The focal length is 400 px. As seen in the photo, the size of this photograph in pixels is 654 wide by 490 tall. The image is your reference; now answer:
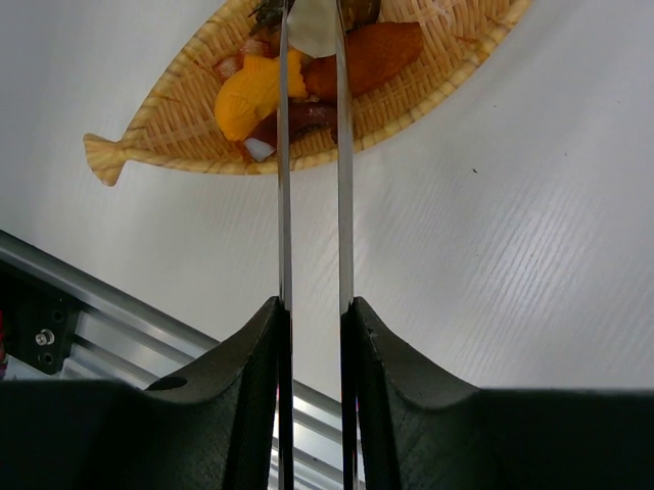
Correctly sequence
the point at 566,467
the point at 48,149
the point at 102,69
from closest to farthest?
the point at 566,467 → the point at 102,69 → the point at 48,149

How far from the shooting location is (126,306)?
0.308 meters

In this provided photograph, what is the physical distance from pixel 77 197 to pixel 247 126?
0.542 feet

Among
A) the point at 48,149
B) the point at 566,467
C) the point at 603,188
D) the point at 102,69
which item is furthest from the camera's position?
the point at 48,149

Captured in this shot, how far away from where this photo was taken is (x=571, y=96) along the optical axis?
0.707 feet

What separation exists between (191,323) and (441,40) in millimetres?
248

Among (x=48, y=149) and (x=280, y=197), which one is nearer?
(x=280, y=197)

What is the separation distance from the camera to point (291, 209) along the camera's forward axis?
263mm

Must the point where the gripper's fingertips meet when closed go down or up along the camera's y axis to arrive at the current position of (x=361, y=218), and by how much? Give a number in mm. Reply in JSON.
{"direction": "up", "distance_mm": 39}

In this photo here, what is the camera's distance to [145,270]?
297mm

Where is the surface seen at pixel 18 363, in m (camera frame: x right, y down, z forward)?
(-0.261, 0.098, 0.335)

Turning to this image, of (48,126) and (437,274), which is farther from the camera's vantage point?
(48,126)

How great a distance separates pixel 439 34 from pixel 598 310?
182 mm

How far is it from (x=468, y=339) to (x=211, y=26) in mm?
239

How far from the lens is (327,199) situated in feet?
0.841

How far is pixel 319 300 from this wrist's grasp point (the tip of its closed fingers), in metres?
0.122

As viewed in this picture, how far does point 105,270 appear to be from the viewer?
305 millimetres

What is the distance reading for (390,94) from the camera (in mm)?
223

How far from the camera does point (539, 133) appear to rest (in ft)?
0.729

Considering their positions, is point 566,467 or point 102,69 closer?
point 566,467

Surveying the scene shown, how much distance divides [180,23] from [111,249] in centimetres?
16.7

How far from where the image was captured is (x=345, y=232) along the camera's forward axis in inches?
9.97

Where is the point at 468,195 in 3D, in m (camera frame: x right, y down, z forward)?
(0.084, -0.031, 0.237)

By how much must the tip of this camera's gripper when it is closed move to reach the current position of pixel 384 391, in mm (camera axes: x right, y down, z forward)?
(14, 6, -77)

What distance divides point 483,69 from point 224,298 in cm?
22.1

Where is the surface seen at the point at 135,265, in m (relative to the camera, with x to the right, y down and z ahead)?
(-0.144, 0.013, 0.298)

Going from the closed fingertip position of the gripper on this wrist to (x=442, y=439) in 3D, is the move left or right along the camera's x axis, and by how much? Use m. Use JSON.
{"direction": "right", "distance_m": 0.017}
